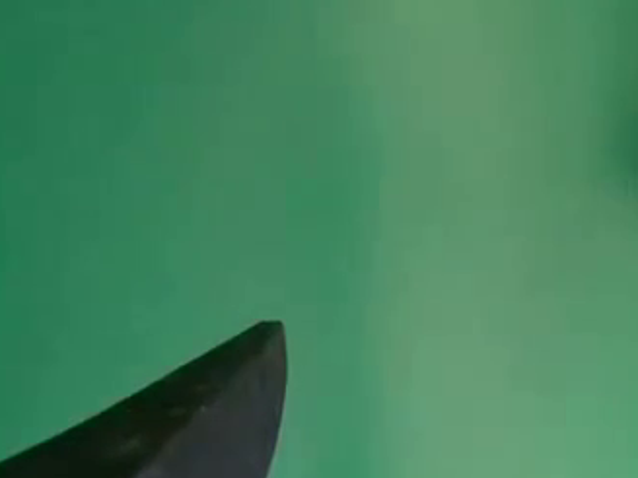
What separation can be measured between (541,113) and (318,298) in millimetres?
123

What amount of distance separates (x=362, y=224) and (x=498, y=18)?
0.102m

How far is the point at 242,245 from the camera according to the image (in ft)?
0.889

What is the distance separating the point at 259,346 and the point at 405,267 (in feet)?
0.595

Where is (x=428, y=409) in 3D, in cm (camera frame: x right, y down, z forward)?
(5.0, 7.7, 28.0)

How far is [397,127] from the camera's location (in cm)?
26.2

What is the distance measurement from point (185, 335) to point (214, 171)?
0.230 ft

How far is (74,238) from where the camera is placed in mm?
272

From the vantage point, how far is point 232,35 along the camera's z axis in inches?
10.18

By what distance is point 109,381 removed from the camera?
28.1 centimetres

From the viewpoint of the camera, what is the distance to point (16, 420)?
285mm

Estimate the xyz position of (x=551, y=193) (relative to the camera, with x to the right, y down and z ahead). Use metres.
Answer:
(0.100, -0.020, 0.263)

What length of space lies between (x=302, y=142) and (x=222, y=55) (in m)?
0.046

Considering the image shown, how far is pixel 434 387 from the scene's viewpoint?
27.8 centimetres

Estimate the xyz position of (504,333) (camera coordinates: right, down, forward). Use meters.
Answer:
(0.083, 0.042, 0.274)

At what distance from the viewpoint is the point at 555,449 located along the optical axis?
0.923 feet

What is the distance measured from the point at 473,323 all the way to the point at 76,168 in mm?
176

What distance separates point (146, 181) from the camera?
268 millimetres
